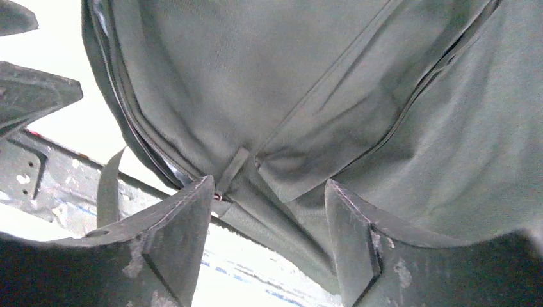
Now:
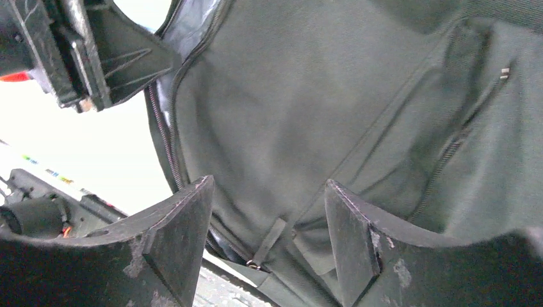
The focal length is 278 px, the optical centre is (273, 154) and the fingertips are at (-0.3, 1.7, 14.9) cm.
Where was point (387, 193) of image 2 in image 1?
[355, 122]
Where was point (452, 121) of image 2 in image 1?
[431, 49]
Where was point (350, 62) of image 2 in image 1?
out of view
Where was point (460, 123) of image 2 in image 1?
[440, 50]
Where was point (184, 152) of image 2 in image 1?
[129, 71]
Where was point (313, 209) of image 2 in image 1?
[278, 138]
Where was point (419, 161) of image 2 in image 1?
[390, 91]
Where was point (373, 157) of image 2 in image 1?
[344, 85]
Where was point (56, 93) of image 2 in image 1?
out of view
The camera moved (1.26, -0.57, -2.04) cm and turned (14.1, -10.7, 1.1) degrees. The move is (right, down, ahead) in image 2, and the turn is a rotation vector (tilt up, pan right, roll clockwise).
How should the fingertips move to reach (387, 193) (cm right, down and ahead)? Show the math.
In image 1: (355, 122)
Lens distortion: small
With the camera's turn undone = (355, 122) rotated by (-14.1, 10.7, -1.1) degrees = (416, 189)
Disparity in x = 416 − 387 = 29 px
Pixels from centre = 416 − 273 = 143 px
Depth = (focal length × move right − pixels from centre × move ahead) / disparity = (278 × 1.26 − 143 × (-2.04)) / 29 = (350.28 − (-291.72)) / 29 = 642 / 29 = 22.1 cm
Right of the camera = (x − centre x) × depth / focal length = (387 − 273) × 22.1 / 278 = 9.1 cm
Down from the camera = (y − centre y) × depth / focal length = (193 − 154) × 22.1 / 278 = 3.1 cm
Offset = (right, down, depth) − fingertips = (9.1, 3.1, 22.1) − (-0.3, 1.7, 14.9) = (9.4, 1.4, 7.2) cm
Would the fingertips close on that exact spot? no
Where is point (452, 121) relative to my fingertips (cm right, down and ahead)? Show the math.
In image 1: (431, 49)
Lens distortion: small
With the camera's turn undone = (431, 49) rotated by (-14.1, 10.7, -1.1) degrees = (493, 110)
Disparity in x = 493 − 452 = 41 px
Pixels from centre = 493 − 273 = 220 px
Depth = (focal length × move right − pixels from centre × move ahead) / disparity = (278 × 1.26 − 220 × (-2.04)) / 41 = (350.28 − (-448.8)) / 41 = 799.08 / 41 = 19.5 cm
Right of the camera ≈ 12.7 cm
Down from the camera ≈ -2.4 cm
Offset = (right, down, depth) − fingertips = (12.7, -2.4, 19.5) − (-0.3, 1.7, 14.9) = (13.0, -4.1, 4.6) cm
Would the fingertips close on that exact spot? no
